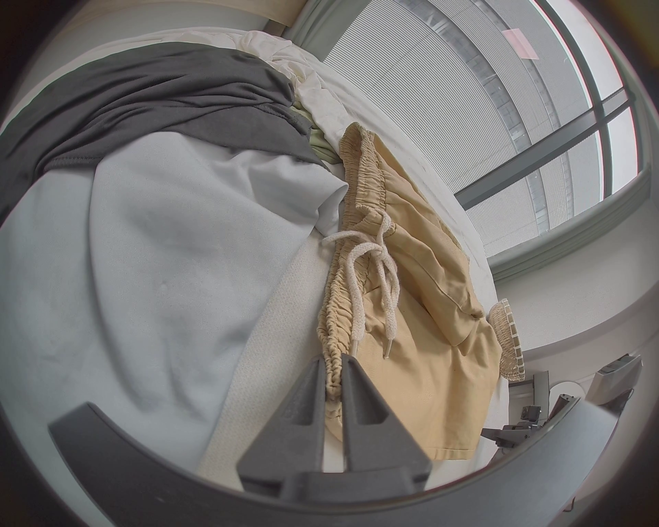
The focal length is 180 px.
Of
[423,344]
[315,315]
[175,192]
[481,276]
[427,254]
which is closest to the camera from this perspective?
[175,192]

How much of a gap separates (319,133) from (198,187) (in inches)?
6.78

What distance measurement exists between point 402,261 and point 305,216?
0.314 feet

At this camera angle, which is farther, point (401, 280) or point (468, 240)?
point (468, 240)

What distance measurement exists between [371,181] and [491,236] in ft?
5.72

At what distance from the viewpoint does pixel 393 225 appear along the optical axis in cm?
14.2

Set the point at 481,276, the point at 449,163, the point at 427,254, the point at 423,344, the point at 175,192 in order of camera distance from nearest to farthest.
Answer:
1. the point at 175,192
2. the point at 427,254
3. the point at 423,344
4. the point at 481,276
5. the point at 449,163

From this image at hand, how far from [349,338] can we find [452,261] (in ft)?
0.42

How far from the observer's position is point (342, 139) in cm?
19.8

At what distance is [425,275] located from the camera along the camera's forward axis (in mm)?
153

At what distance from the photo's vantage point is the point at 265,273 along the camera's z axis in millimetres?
100

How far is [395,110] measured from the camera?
32.19 inches

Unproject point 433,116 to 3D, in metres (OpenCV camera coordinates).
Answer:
(0.634, -0.895, 0.788)

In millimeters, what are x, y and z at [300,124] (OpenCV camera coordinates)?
(-27, -129, 137)

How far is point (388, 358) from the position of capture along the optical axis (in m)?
0.13

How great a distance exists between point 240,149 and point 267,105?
0.203 feet

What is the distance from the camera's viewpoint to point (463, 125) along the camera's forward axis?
765mm

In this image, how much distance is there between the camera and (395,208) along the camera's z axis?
0.507 ft

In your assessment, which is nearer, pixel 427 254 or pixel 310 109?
pixel 427 254

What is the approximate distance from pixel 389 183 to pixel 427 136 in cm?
118.4

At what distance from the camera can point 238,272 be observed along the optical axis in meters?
0.09

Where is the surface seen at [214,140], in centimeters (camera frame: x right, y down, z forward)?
(-7.2, -7.7, 8.5)

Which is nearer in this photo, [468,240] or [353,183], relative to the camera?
[353,183]
